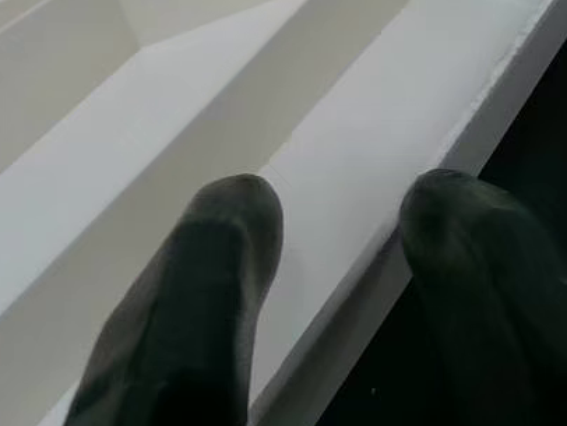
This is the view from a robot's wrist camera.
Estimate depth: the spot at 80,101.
18.1 centimeters
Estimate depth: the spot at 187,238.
7.2 centimeters
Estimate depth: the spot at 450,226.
7.8 centimeters
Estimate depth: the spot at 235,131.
14.1 centimeters
